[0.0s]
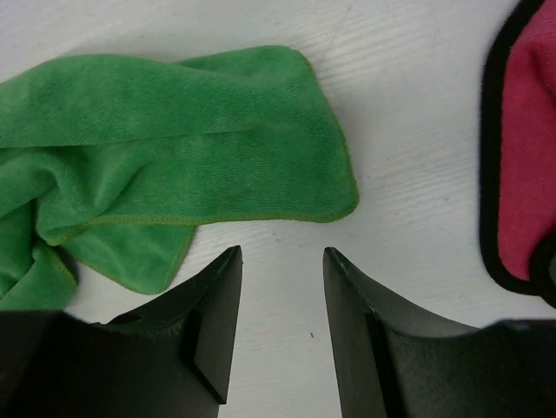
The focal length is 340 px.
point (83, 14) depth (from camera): 18.9 cm
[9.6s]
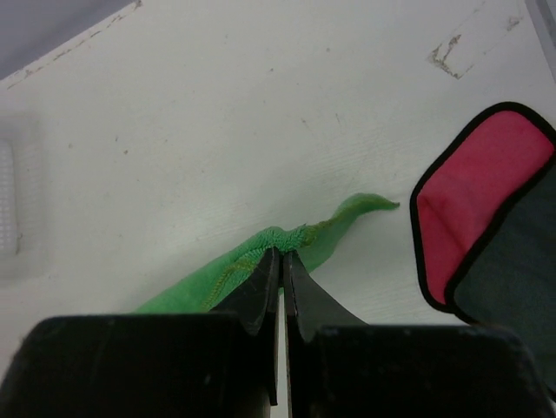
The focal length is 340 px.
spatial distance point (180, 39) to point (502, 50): 40.5 cm
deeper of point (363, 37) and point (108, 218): point (108, 218)
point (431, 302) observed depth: 38.6 cm
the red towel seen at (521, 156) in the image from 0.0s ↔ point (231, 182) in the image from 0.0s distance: 15.4 cm
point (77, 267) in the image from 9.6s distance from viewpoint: 53.5 cm
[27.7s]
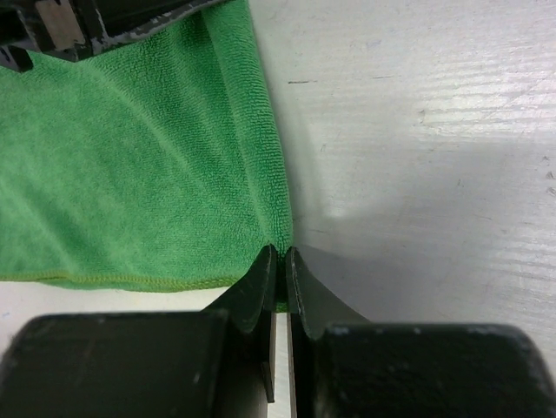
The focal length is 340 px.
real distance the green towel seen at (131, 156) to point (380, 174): 13.8 cm
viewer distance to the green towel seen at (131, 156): 19.2 cm
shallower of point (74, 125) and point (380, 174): point (380, 174)
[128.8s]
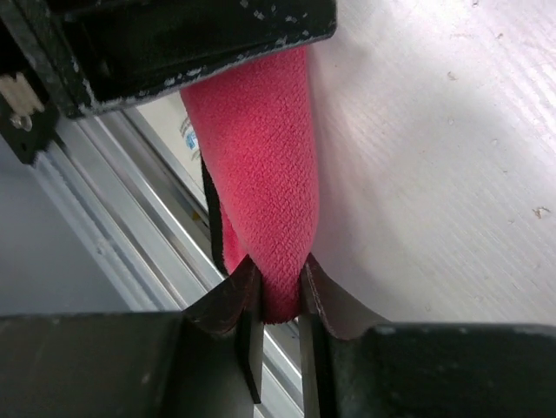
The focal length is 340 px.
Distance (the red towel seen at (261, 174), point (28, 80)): 7.1 cm
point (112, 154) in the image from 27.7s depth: 19.9 cm
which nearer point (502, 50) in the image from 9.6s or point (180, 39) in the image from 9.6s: point (502, 50) in the image from 9.6s
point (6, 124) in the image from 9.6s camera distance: 57.5 cm
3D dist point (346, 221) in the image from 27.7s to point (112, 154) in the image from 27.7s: 14.4 cm
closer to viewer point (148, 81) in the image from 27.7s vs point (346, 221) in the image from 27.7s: point (346, 221) in the image from 27.7s
